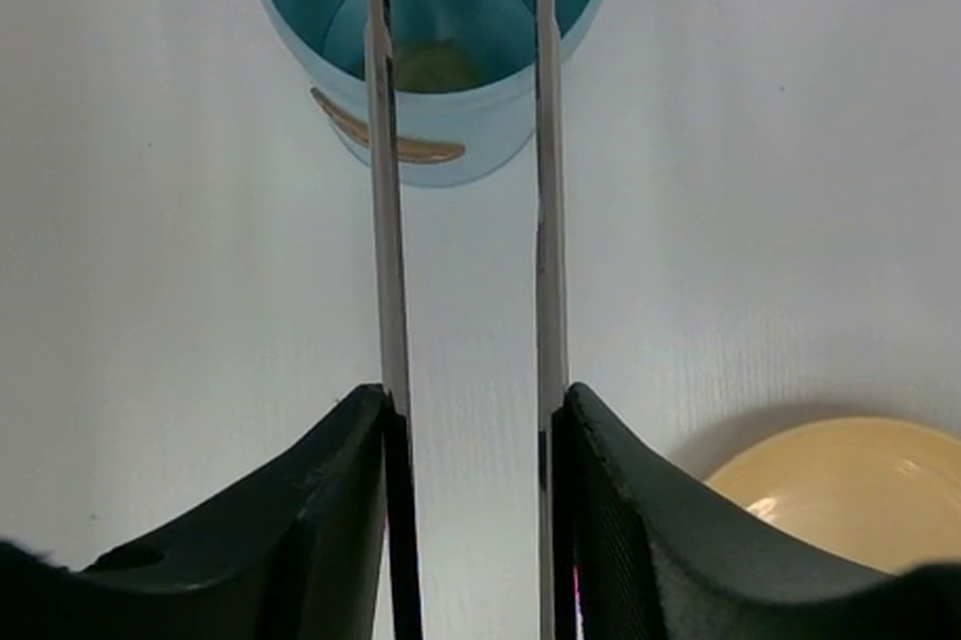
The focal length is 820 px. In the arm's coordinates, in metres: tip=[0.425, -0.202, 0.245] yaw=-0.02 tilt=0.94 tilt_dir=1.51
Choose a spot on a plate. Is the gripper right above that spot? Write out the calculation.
Plate: at (884, 497)
Where the gripper would land: (449, 373)
Gap right in the image ≈ 0.199 m
Gap up in the image ≈ -0.056 m
Image right, in the arm's axes = (cos(yaw), sin(yaw)) = (cos(-0.02), sin(-0.02)) = (1.000, -0.020)
Image up, in the arm's axes = (-sin(yaw), cos(yaw)) = (0.020, 1.000)
Move = gap right × image right + gap up × image up = 0.199 × (1.000, -0.020) + (-0.056) × (0.020, 1.000) = (0.198, -0.060) m
New position = tip + move = (0.425, -0.202) + (0.198, -0.060) = (0.623, -0.262) m
Length of the move = √(0.198² + (-0.060)²) = 0.207 m
Lined up (within 0.02 m)? 0.207 ≥ 0.02, so no
